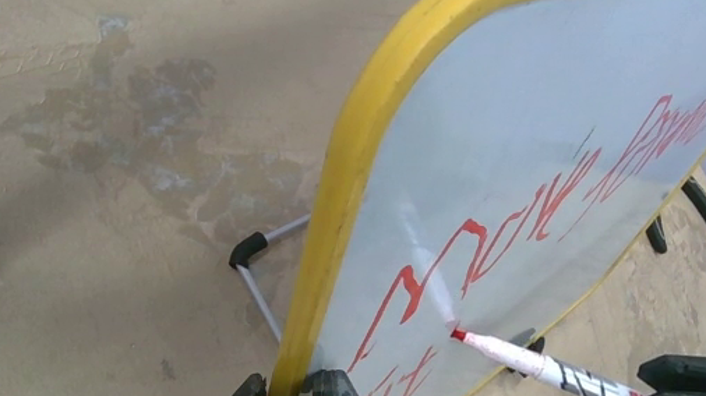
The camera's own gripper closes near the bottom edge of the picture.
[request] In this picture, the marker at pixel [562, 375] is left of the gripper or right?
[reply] Going by the photo, right.
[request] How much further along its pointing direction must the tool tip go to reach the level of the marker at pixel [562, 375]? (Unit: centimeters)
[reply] Estimated 3.2cm.
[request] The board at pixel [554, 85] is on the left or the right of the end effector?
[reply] Right, judging by the image.
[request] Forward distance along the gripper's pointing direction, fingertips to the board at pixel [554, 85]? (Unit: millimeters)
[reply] Approx. 38mm.
